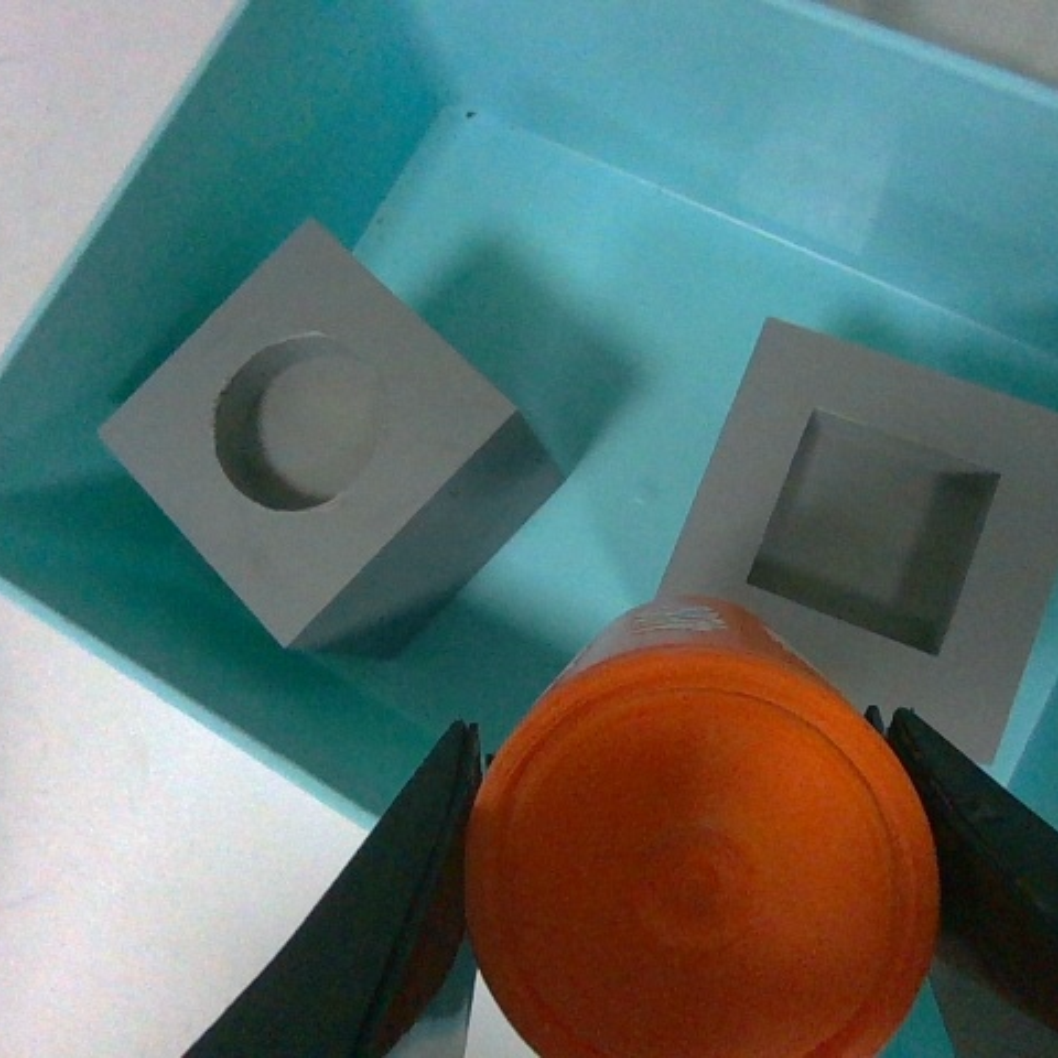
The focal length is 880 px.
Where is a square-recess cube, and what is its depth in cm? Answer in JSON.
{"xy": [884, 508], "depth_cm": 23.0}
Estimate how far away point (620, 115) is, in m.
0.305
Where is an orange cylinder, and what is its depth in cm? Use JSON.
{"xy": [704, 858], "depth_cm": 8.1}
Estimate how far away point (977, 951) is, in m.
0.077
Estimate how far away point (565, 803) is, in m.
0.083
